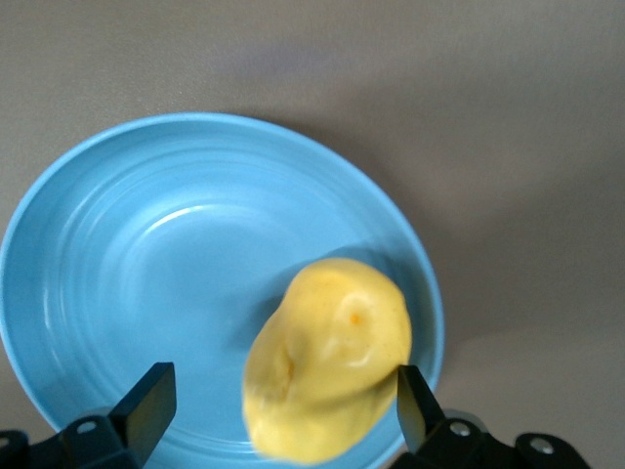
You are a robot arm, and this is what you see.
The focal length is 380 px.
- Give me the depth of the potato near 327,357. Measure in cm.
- 14.1 cm
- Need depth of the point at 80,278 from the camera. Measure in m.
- 0.182 m
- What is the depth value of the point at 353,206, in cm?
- 16.1 cm
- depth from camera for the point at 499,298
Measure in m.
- 0.181 m
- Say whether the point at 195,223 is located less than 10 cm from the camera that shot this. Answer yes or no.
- no
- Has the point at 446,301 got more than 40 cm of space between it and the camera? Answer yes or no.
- no
